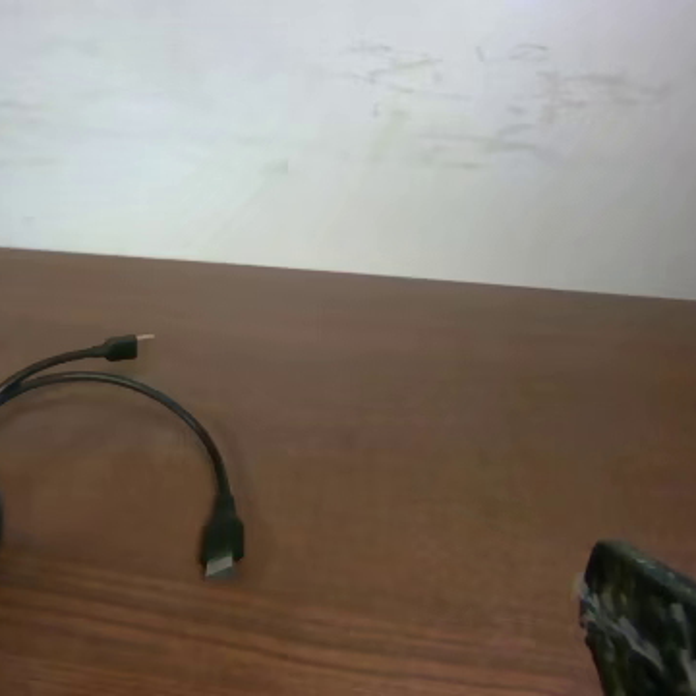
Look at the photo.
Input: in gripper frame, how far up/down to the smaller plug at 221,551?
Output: down 14.7 cm
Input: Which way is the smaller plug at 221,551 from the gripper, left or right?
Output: left
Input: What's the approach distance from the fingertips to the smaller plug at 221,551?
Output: about 16.4 cm
